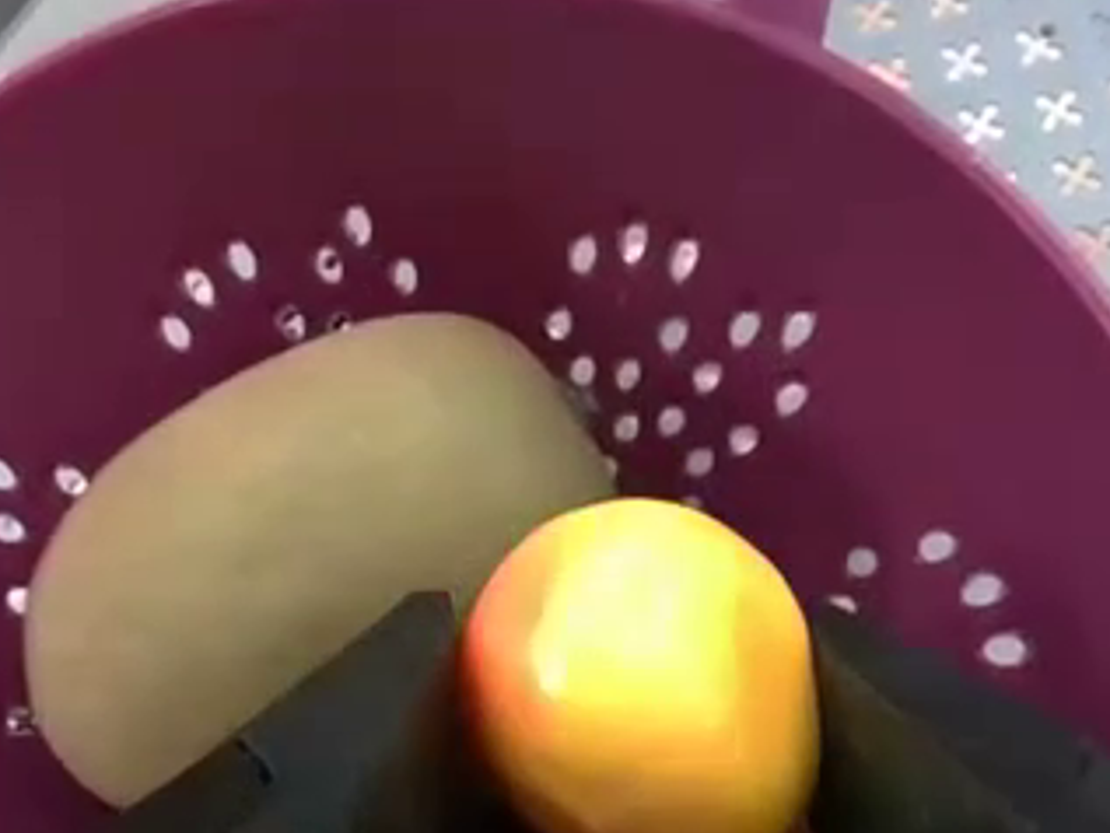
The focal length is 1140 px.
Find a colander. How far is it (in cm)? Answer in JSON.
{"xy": [547, 145], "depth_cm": 12.0}
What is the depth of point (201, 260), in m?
0.129
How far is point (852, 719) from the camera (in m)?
0.089
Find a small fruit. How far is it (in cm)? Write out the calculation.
Position in the image: (639, 659)
Edge pixels: (469, 708), (810, 673)
Span in pixels = sqrt((810 - 469)**2 + (708 - 673)**2) = 343 px
Physical span ~ 2.7 cm
Distance from the camera = focal length * physical span / span in pixels = 1140 * 2.7 / 343 = 9.0 cm
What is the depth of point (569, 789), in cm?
8.6
